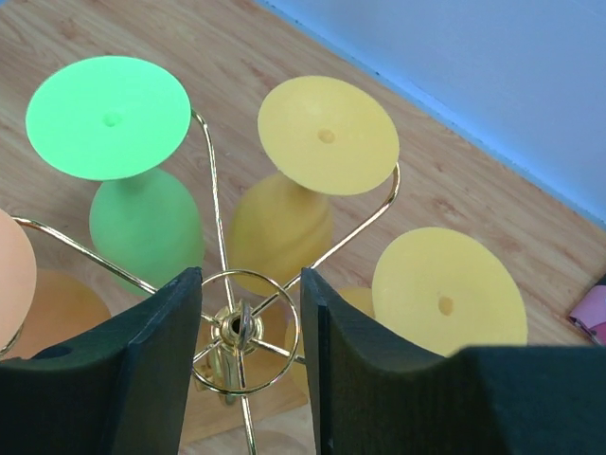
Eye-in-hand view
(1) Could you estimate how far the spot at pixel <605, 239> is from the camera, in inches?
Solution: 28.6in
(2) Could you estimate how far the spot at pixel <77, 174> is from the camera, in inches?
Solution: 6.6in
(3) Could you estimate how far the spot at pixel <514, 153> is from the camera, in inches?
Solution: 29.1in
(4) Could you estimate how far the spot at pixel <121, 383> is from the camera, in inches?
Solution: 2.7in
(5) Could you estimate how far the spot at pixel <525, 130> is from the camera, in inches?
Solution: 27.6in
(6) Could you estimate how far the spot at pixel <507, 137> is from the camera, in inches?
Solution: 28.6in
